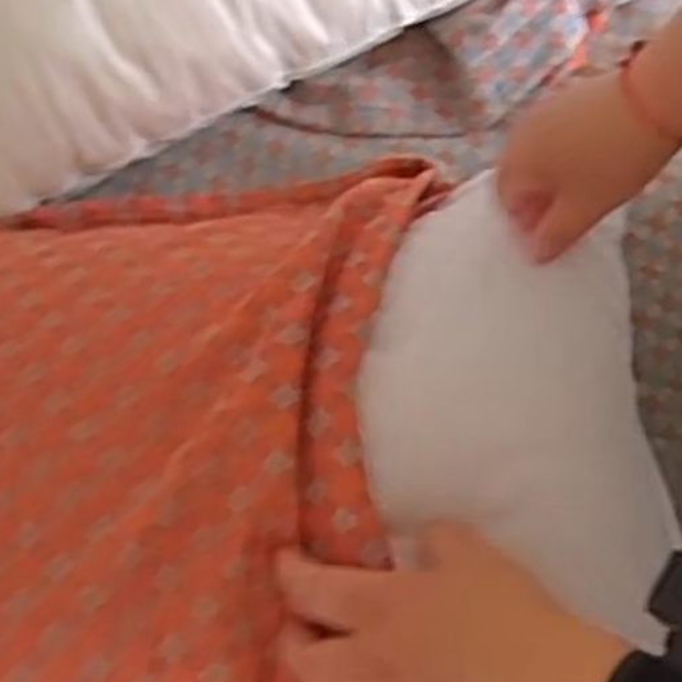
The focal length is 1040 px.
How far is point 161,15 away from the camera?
0.624m

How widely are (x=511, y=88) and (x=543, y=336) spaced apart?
8.83 inches

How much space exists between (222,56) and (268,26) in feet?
0.115

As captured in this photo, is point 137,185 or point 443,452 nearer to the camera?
point 443,452

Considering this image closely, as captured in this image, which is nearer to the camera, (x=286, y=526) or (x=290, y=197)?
(x=286, y=526)

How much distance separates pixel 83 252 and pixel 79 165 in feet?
0.288

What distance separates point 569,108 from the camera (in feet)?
1.633

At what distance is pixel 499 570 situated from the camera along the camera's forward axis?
1.578ft

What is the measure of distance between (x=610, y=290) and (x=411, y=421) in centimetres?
14.0

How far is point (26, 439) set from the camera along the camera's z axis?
541mm

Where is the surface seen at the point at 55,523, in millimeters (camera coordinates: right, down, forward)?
(-137, 86, 528)

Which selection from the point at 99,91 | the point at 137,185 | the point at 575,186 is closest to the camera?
the point at 575,186

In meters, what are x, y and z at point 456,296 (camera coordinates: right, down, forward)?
(0.063, -0.025, 0.561)

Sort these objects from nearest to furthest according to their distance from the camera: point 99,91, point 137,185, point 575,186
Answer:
point 575,186
point 99,91
point 137,185

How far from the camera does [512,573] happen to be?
0.481m

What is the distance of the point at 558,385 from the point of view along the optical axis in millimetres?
553

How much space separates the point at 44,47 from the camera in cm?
61.6

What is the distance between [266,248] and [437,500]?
0.172 m

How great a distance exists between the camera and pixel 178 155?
73.1cm

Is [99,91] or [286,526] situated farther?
[99,91]

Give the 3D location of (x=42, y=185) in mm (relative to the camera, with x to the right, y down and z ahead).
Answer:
(-189, -101, 668)

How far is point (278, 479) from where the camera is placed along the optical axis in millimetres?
516

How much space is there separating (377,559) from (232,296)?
0.157m
